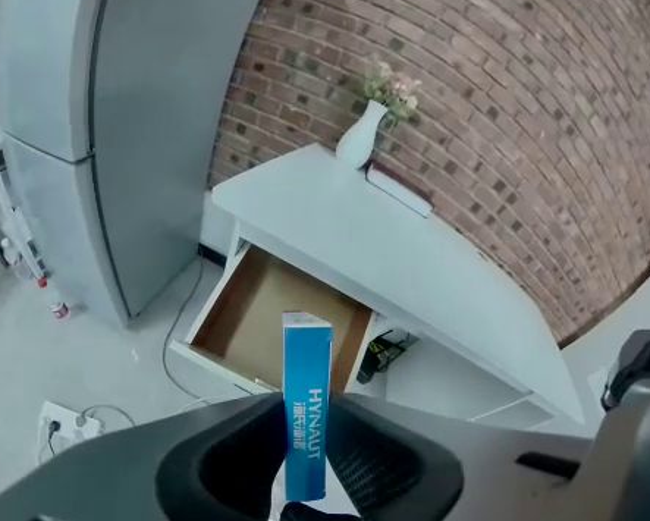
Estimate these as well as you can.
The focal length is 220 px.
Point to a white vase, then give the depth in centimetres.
(363, 137), 67.4cm
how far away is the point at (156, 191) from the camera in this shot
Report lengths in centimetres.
61.0
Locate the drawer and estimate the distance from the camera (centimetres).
(253, 325), 46.6cm
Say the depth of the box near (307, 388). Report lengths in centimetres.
9.5
